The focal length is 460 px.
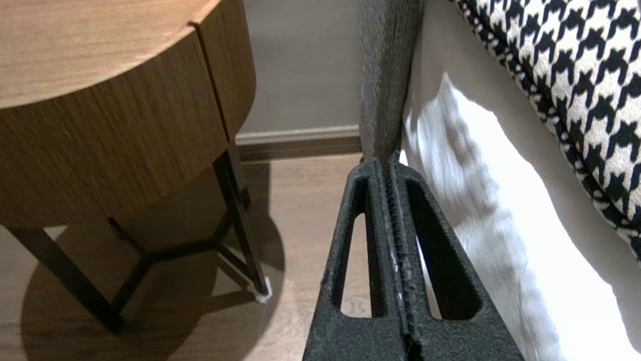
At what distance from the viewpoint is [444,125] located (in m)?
0.45

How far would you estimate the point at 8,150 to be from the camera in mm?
389

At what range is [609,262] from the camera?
10.50 inches

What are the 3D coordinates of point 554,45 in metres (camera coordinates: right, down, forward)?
(0.147, -0.085, 0.286)

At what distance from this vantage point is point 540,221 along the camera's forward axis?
0.993ft

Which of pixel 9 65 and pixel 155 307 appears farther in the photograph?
pixel 155 307

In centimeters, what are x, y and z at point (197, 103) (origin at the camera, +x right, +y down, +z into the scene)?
(-12.3, -7.7, 46.7)

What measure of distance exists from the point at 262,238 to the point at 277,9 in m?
0.46

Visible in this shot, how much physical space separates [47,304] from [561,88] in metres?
0.97

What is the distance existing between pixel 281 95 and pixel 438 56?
0.56m

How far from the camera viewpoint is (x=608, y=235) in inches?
10.72

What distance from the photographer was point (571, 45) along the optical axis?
279 millimetres

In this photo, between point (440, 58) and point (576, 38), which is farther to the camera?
point (440, 58)

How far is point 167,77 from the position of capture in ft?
1.38

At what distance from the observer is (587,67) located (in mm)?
268

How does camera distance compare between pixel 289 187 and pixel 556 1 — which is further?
pixel 289 187

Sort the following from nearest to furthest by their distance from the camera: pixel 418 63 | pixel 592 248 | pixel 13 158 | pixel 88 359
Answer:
pixel 592 248 → pixel 13 158 → pixel 418 63 → pixel 88 359

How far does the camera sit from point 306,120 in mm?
1048

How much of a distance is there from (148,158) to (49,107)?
103 mm

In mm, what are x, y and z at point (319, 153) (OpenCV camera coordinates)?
(-3, -66, 1126)

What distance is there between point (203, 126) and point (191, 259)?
0.54 metres

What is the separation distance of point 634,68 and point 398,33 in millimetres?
317

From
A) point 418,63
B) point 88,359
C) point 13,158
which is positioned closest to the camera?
point 13,158
